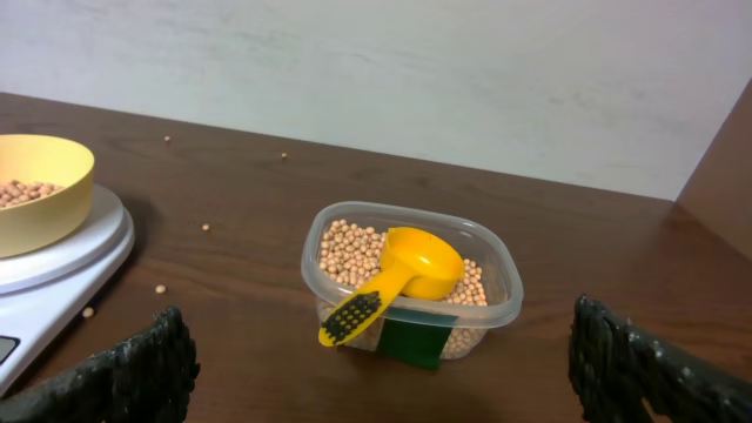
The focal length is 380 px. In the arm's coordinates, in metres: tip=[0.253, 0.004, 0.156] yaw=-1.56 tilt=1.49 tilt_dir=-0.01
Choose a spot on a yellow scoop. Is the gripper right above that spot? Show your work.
Yellow scoop: at (424, 257)
Going straight down, the gripper lands: below the image
Error right in the image: about 0.056 m
Error up in the image: about 0.178 m
Image right, in the arm's axes = (cos(yaw), sin(yaw)) = (cos(-1.56), sin(-1.56)) = (0.011, -1.000)
Image up, in the arm's axes = (-sin(yaw), cos(yaw)) = (1.000, 0.011)
Move = error right * image right + error up * image up = 0.056 * (0.011, -1.000) + 0.178 * (1.000, 0.011) = (0.179, -0.054) m
New position = tip + move = (0.253, 0.004) + (0.179, -0.054) = (0.432, -0.050) m
Distance to move = sqrt(0.179^2 + (-0.054)^2) = 0.187 m
Lined up (within 0.02 m)? 0.187 >= 0.02, so no
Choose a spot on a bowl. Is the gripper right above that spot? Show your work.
Bowl: at (48, 159)
Going straight down, the gripper lands: below the image
Error right in the image: about -0.258 m
Error up in the image: about 0.225 m
Image right, in the arm's axes = (cos(yaw), sin(yaw)) = (cos(-1.56), sin(-1.56)) = (0.011, -1.000)
Image up, in the arm's axes = (-sin(yaw), cos(yaw)) = (1.000, 0.011)
Move = error right * image right + error up * image up = -0.258 * (0.011, -1.000) + 0.225 * (1.000, 0.011) = (0.222, 0.260) m
New position = tip + move = (0.253, 0.004) + (0.222, 0.260) = (0.475, 0.264) m
Distance to move = sqrt(0.222^2 + 0.260^2) = 0.342 m
Lined up (within 0.02 m)? 0.342 >= 0.02, so no
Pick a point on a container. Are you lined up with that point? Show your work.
Container: at (478, 246)
Going straight down, the gripper lands: below the image
Error right in the image: about 0.106 m
Error up in the image: about 0.205 m
Image right, in the arm's axes = (cos(yaw), sin(yaw)) = (cos(-1.56), sin(-1.56)) = (0.011, -1.000)
Image up, in the arm's axes = (-sin(yaw), cos(yaw)) = (1.000, 0.011)
Move = error right * image right + error up * image up = 0.106 * (0.011, -1.000) + 0.205 * (1.000, 0.011) = (0.206, -0.104) m
New position = tip + move = (0.253, 0.004) + (0.206, -0.104) = (0.459, -0.100) m
Distance to move = sqrt(0.206^2 + (-0.104)^2) = 0.231 m
Lined up (within 0.02 m)? 0.231 >= 0.02, so no
